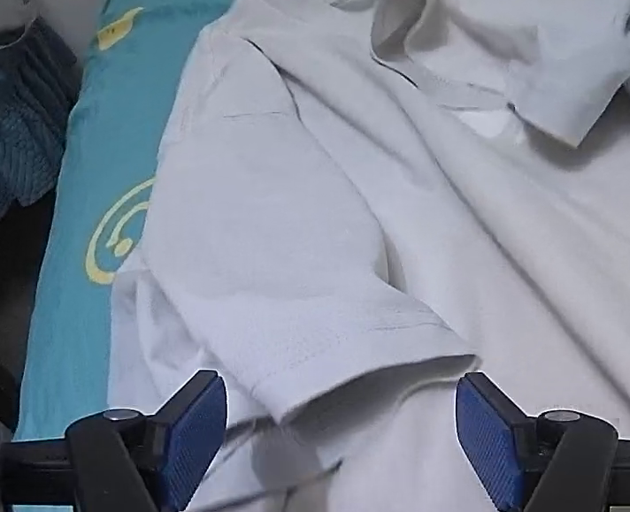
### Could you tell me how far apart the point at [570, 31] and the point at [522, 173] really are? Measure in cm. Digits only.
6.9

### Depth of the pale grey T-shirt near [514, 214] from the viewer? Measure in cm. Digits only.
20.9

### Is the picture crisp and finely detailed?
No, it looks somewhat soft and grainy, with fine detail smoothed away.

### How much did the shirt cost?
Can't tell from the photo

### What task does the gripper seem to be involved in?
Handling or folding a shirt

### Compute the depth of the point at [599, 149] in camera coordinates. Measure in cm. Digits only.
24.2

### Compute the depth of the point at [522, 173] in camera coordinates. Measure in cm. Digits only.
23.1

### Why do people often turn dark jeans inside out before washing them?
It helps keep the outside from fading and wearing.

